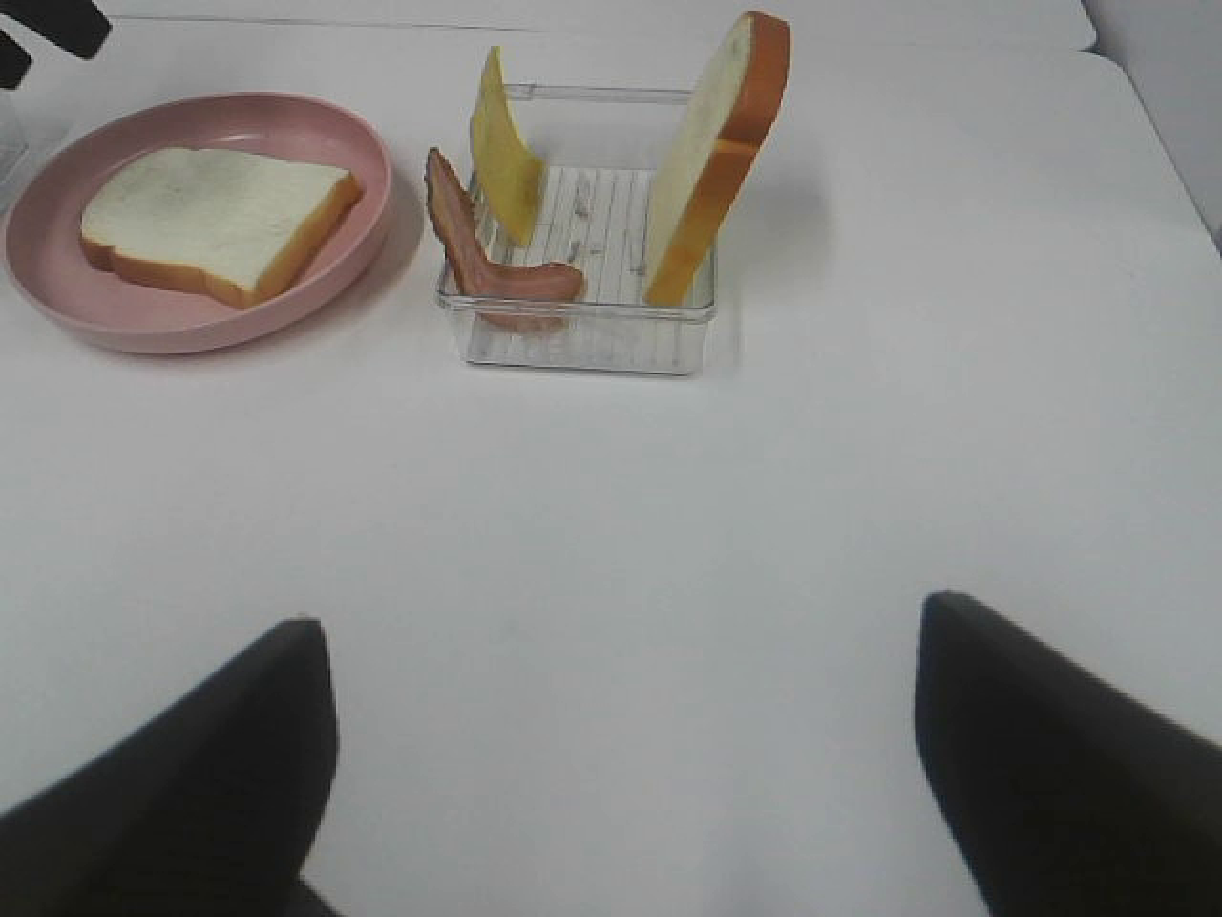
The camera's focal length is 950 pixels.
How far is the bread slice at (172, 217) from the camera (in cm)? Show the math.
Real size ≈ 12.7 cm
Opposite edges: (89, 204), (321, 242)
Size in pixels = sqrt((321 - 89)^2 + (242 - 204)^2) = 235 px
Distance from the camera = focal length * real size / size in pixels = 950 * 12.7 / 235 = 51.3 cm
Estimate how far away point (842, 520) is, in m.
0.421
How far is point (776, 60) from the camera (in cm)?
42.4
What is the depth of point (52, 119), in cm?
62.9
